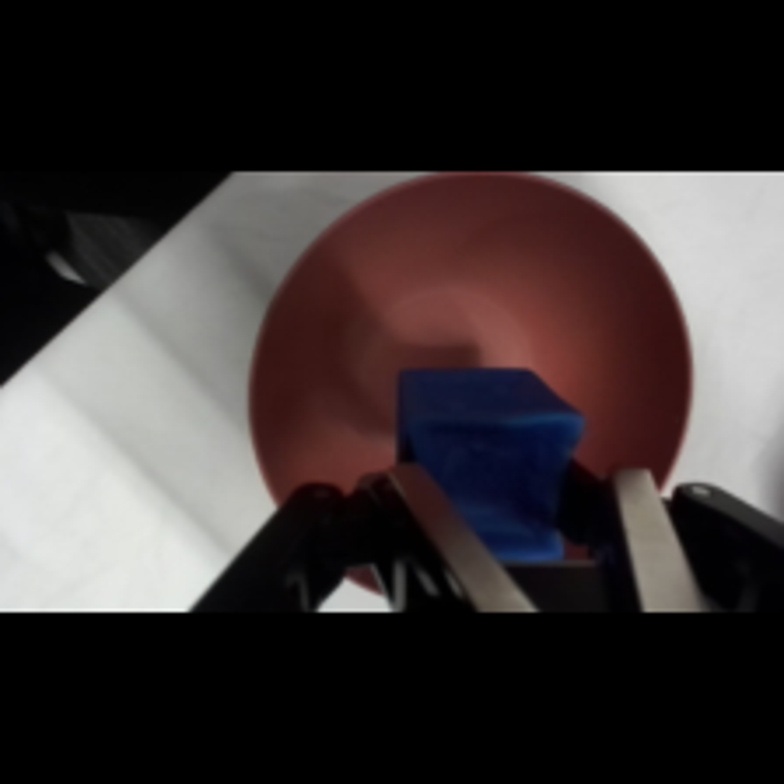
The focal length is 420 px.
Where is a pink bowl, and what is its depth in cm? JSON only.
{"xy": [442, 271], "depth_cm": 20.2}
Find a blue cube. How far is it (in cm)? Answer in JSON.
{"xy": [502, 446], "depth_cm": 12.4}
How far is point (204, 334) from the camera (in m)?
0.209
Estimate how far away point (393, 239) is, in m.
0.174
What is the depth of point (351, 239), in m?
0.159
